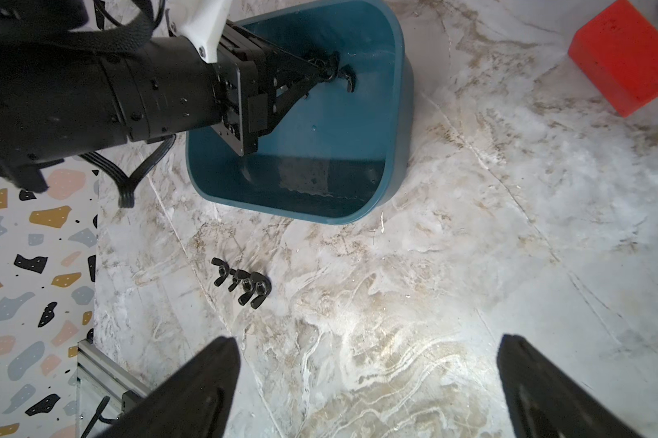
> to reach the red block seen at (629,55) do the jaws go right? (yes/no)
Yes
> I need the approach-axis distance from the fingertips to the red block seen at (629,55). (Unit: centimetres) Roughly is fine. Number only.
11
